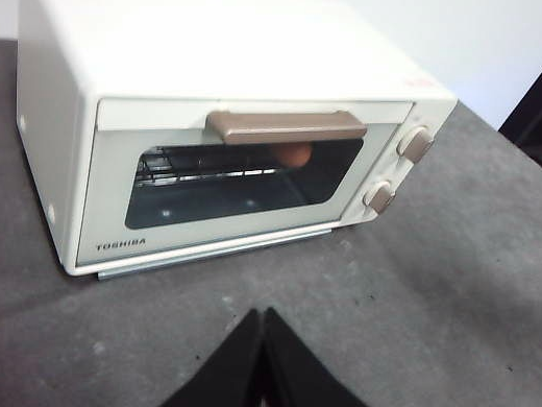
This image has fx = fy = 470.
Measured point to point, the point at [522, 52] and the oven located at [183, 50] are 135.0 cm apart.
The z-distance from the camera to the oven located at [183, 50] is 34.4 cm.
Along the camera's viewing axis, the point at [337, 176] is 47.9 cm out.
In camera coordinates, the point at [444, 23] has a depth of 107.9 cm.
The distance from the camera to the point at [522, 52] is 139.0 cm.
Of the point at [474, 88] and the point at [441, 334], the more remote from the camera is the point at [474, 88].
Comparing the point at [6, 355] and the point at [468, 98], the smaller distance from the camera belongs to the point at [6, 355].
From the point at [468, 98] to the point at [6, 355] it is 137.7 cm.
